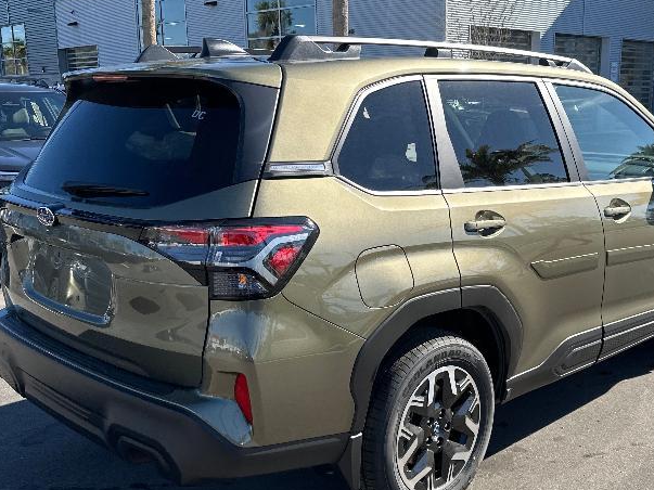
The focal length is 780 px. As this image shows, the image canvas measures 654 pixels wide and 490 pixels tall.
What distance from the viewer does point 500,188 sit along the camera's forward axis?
3.32 meters

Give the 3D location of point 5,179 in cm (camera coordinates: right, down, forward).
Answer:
(-279, -57, 710)

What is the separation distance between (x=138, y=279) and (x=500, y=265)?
56.6 inches

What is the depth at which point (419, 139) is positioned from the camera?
312 cm

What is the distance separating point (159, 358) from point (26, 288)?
1011 mm

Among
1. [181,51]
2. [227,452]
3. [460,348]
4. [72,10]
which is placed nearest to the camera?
[227,452]

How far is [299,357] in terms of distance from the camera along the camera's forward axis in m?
2.60

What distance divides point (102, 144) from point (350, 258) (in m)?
1.16

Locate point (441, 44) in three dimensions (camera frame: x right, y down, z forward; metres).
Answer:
(0.53, -0.91, 3.56)

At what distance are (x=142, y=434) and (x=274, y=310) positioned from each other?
2.05ft

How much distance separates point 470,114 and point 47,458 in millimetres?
2612

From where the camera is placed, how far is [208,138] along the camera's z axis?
275cm

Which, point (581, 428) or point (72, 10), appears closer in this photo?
point (581, 428)

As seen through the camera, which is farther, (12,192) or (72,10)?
(72,10)

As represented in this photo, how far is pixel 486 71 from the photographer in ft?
11.5

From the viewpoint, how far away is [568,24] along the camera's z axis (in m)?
28.9

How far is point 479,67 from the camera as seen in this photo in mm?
3480

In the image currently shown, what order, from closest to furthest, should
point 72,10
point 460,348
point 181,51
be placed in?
point 460,348 < point 181,51 < point 72,10

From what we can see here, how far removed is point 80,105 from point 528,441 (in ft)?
8.67

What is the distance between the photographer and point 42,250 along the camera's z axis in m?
3.24

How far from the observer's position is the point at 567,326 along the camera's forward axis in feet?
11.8

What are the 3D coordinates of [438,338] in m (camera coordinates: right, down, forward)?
(0.44, 0.37, 3.02)

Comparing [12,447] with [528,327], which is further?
[12,447]
